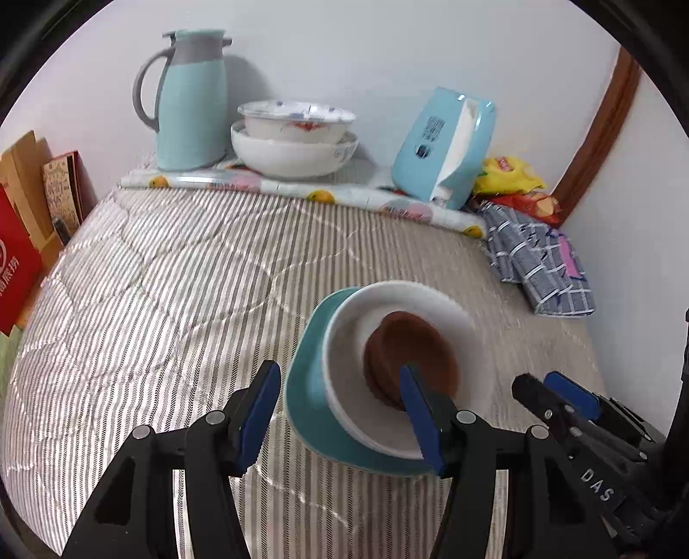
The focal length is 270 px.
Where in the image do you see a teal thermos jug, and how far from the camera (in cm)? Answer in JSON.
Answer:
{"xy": [189, 99], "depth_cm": 24.8}

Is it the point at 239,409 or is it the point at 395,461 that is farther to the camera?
the point at 395,461

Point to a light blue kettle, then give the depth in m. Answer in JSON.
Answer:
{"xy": [445, 146], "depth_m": 0.321}

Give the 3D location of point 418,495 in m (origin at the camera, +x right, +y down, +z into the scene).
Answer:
(0.064, 0.161, 0.166)

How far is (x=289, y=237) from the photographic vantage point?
0.976 feet

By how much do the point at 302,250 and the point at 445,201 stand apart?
248mm

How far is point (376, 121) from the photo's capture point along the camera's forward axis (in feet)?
1.37

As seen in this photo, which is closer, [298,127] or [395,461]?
[395,461]

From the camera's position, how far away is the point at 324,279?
10.78 inches

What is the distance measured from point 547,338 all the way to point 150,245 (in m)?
0.55

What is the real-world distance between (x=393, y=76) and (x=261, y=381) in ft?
1.68

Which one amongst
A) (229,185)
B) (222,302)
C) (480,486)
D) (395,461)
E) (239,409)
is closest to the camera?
(480,486)

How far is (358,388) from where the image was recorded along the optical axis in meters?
0.16

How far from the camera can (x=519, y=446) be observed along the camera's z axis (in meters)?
0.06

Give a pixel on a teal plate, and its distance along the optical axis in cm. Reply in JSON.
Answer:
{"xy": [307, 387], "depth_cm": 16.2}

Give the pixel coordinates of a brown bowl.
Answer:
[409, 356]

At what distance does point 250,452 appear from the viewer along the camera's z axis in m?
0.07

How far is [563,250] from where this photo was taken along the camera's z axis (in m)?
0.36

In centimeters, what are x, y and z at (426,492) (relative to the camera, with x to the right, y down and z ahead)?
(7.1, 16.1, 16.8)

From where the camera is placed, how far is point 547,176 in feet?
1.56

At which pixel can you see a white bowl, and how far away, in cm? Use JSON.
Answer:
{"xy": [345, 365], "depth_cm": 15.7}

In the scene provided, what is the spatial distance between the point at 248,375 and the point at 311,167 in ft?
0.86
